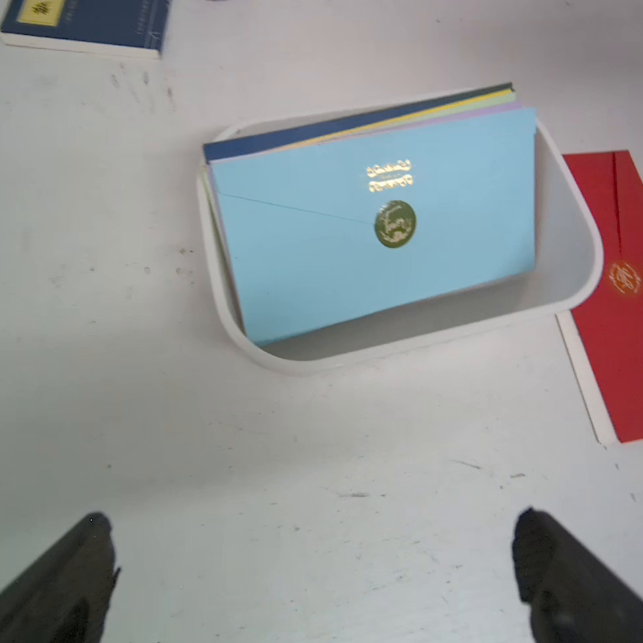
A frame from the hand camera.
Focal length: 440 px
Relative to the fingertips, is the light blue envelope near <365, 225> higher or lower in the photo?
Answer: The light blue envelope near <365, 225> is higher in the photo.
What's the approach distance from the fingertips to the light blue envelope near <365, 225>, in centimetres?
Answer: Measured along the approach axis, the fingertips are short of the light blue envelope near <365, 225> by 20.2 centimetres.
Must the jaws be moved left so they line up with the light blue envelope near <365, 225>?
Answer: No.
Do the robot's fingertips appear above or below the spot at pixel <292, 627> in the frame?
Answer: The robot's fingertips appear above the spot at pixel <292, 627> in the frame.
